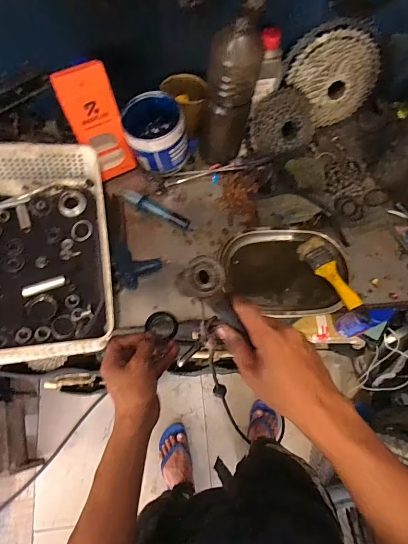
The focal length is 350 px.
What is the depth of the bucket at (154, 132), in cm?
61.7
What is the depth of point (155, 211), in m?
0.61
